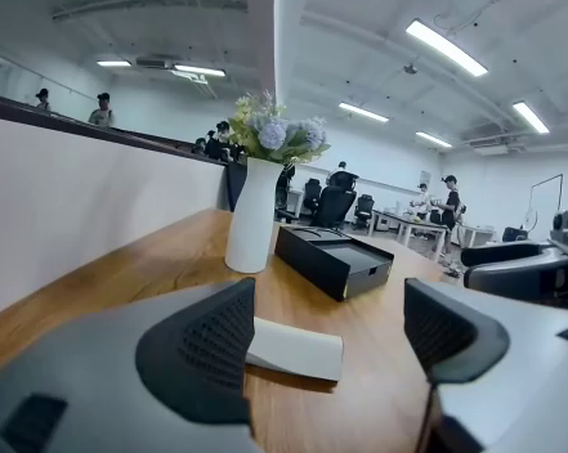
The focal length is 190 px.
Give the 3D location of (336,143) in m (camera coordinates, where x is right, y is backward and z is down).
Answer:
(1.383, -4.802, -2.246)

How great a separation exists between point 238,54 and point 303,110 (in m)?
2.17

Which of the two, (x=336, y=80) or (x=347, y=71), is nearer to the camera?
(x=347, y=71)

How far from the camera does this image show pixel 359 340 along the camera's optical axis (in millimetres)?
271

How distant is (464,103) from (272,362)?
5271 millimetres

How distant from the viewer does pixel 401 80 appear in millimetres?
2702

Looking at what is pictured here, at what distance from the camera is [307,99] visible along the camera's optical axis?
4.44 meters

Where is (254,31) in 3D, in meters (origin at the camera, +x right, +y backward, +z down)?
(-0.355, -1.181, -1.609)

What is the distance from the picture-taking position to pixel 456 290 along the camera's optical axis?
0.185 ft

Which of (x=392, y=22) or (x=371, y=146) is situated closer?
(x=392, y=22)

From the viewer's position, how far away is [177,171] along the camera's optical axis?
1.794 feet

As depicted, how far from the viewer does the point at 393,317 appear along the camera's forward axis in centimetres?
32.9

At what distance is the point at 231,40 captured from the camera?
2.74 meters

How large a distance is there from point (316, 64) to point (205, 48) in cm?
243.5

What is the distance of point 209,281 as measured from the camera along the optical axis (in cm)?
36.5

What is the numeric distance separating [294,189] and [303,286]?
188.09 inches

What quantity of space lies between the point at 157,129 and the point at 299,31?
432.7 cm

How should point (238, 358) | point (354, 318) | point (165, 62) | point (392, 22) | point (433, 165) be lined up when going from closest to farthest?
point (238, 358) → point (354, 318) → point (392, 22) → point (165, 62) → point (433, 165)

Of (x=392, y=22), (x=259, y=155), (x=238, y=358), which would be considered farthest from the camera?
(x=392, y=22)

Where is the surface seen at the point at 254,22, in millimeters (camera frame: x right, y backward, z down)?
(-342, -1066, -1578)

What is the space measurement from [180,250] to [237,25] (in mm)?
3931

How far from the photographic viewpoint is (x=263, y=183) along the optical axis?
39.3cm

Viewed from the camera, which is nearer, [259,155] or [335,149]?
[259,155]
